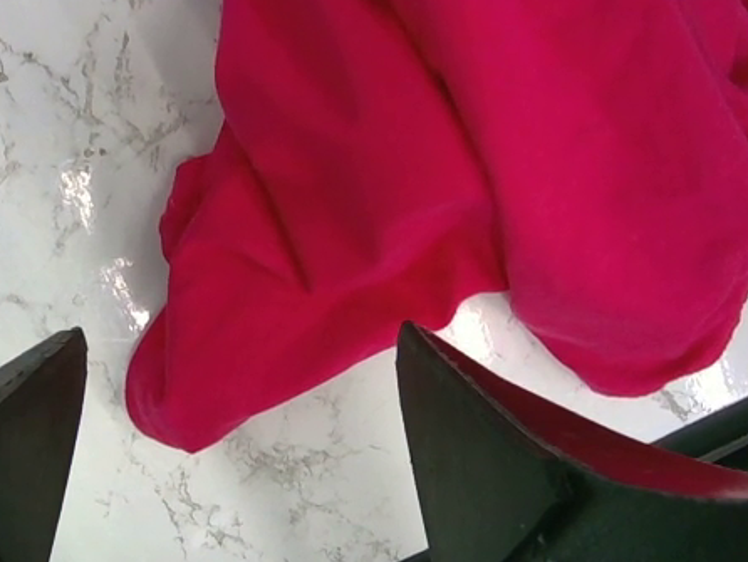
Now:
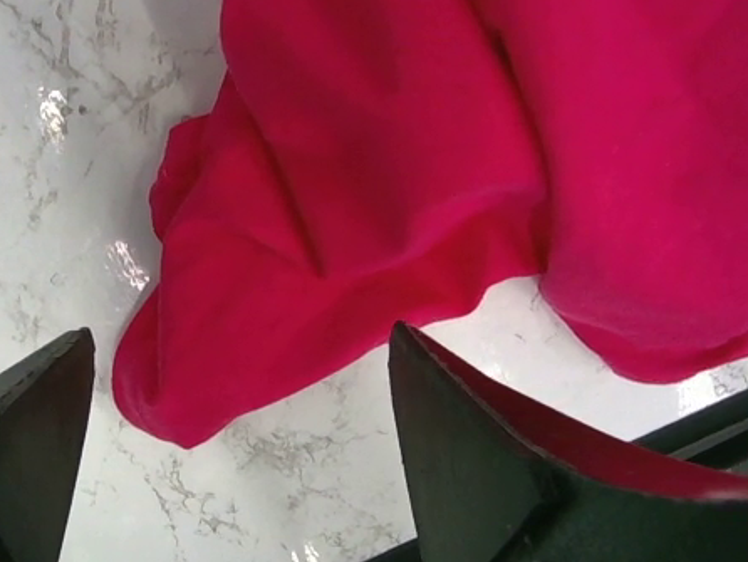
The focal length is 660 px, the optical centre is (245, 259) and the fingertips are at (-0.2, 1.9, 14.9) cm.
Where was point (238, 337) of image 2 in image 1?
[236, 347]
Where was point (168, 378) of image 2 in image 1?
[174, 387]
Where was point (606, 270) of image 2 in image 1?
[555, 279]
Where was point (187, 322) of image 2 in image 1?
[191, 333]
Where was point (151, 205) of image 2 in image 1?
[161, 232]
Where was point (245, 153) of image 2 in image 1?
[240, 183]
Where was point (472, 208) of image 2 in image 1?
[433, 224]
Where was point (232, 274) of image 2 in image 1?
[230, 289]
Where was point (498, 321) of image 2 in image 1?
[477, 339]
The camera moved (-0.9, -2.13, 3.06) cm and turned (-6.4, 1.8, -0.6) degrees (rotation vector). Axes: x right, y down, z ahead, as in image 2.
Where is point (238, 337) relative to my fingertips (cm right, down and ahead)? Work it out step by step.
In image 1: (236, 347)
Lens distortion: small
Corrected for the turn = (236, 347) rotated by (6.4, -1.8, 0.6) degrees = (215, 273)
Disparity in y = 273 - 337 = -64 px
Pixels from centre = 273 - 259 = 14 px
Depth = (focal length * move down - pixels from centre * move ahead) / disparity = (660 * (-2.13) - 14 * 3.06) / (-64) = (-1405.8 - 42.84) / (-64) = -1448.64 / (-64) = 22.6 cm
Right of the camera = (x - centre x) * depth / focal length = (238 - 245) * 22.6 / 660 = -0.2 cm
Down from the camera = (y - centre y) * depth / focal length = (337 - 259) * 22.6 / 660 = 2.7 cm
Offset = (right, down, depth) - fingertips = (-0.2, 2.7, 22.6) - (-0.2, 1.9, 14.9) = (0.0, 0.8, 7.7) cm
Between the fingers? no
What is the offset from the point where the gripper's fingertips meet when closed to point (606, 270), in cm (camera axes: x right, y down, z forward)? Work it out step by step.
In image 1: (555, 279)
Lens distortion: small
Corrected for the turn = (555, 279) rotated by (6.4, -1.8, 0.6) degrees = (531, 208)
Disparity in x = 531 - 606 = -75 px
Pixels from centre = 531 - 245 = 286 px
Depth = (focal length * move right - pixels from centre * move ahead) / disparity = (660 * (-0.9) - 286 * 3.06) / (-75) = (-594 - 875.16) / (-75) = -1469.16 / (-75) = 19.6 cm
Right of the camera = (x - centre x) * depth / focal length = (606 - 245) * 19.6 / 660 = 10.7 cm
Down from the camera = (y - centre y) * depth / focal length = (270 - 259) * 19.6 / 660 = 0.3 cm
Offset = (right, down, depth) - fingertips = (10.7, 0.3, 19.6) - (-0.2, 1.9, 14.9) = (10.9, -1.6, 4.7) cm
Between the fingers? no
